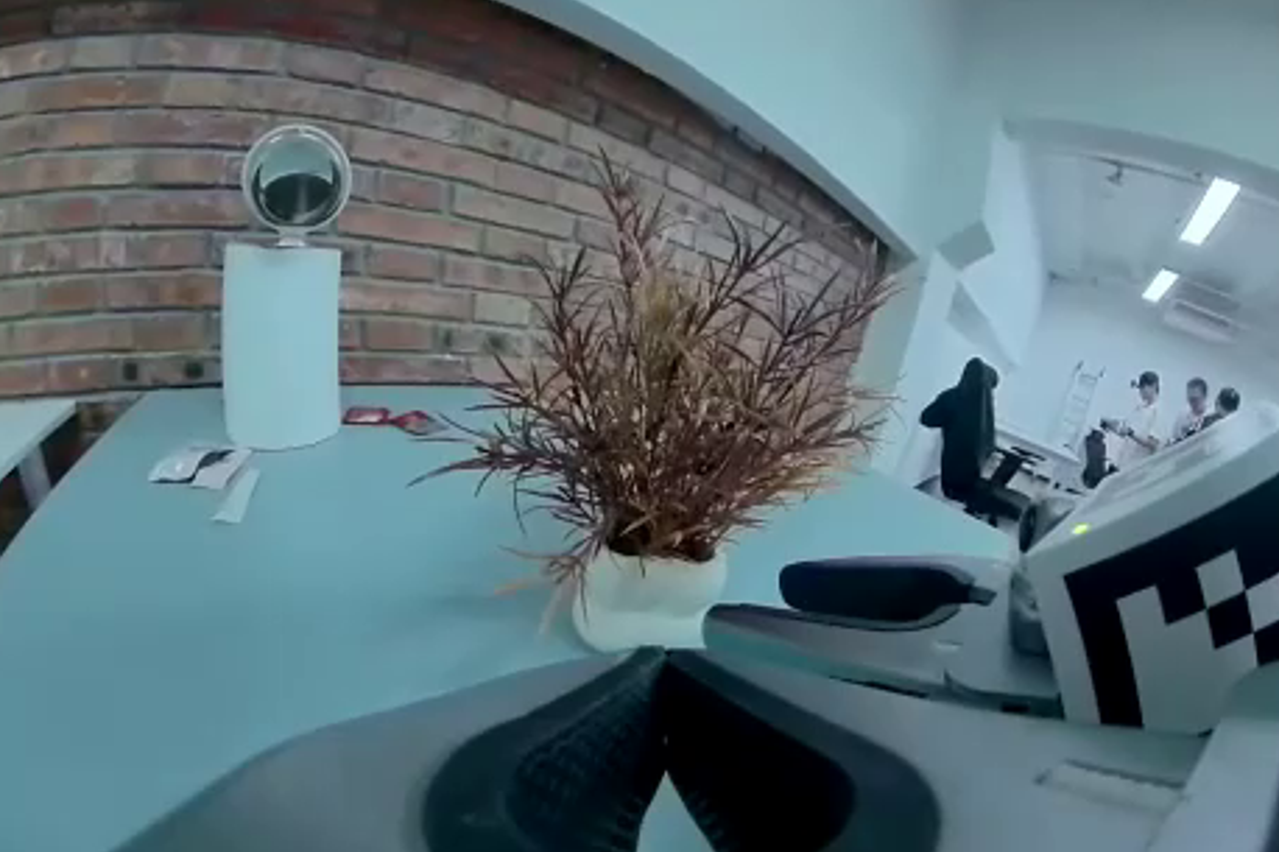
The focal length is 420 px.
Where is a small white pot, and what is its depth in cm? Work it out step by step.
Pixel: (629, 601)
Endpoints: (573, 600), (716, 600)
Apparent size = 716 - 573 = 143 px
Physical size ≈ 8.6 cm
Distance = focal length · physical size / apparent size = 420 · 8.6 / 143 = 25.3 cm
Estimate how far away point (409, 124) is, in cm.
48.8
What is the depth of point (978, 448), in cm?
193.8
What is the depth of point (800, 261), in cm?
113.1
